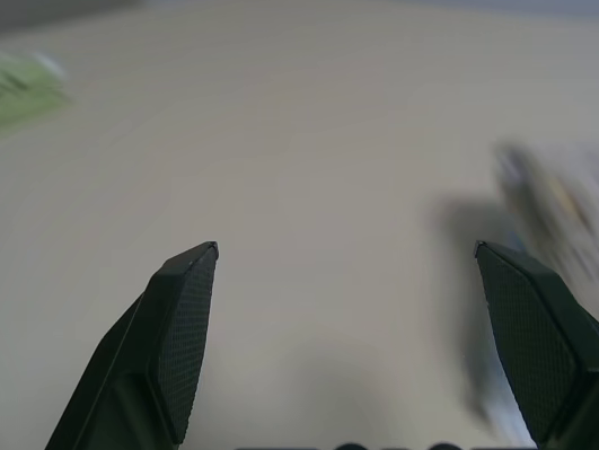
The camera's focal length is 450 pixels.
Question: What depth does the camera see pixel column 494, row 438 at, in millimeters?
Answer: 201 mm.

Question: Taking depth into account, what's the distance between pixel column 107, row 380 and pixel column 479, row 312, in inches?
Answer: 9.0 in.

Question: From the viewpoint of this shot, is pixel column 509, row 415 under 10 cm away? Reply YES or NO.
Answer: NO.

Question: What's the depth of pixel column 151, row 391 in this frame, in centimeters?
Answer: 8.2 cm.

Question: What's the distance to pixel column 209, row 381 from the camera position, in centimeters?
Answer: 23.3 cm.

